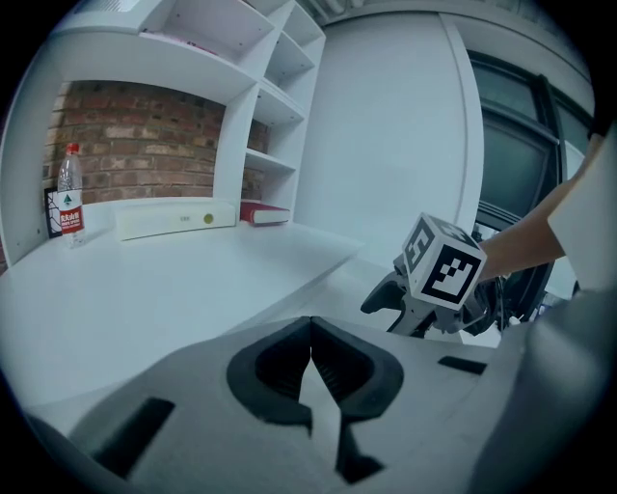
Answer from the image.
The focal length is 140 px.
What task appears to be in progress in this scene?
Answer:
A person appears to be operating a hand-held gripper fitted with a marker cube near a white desk, possibly to record a manipulation demonstration, although the exact goal is unclear.
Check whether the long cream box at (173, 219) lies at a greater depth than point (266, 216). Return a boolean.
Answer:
False
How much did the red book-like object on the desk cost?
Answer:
The photo does not reveal its price.
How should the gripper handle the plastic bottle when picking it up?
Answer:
It should grasp the bottle gently around its body and keep it upright, so that it is neither crushed nor tipped over.
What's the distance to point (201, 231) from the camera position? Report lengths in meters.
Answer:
Around 0.344 m.
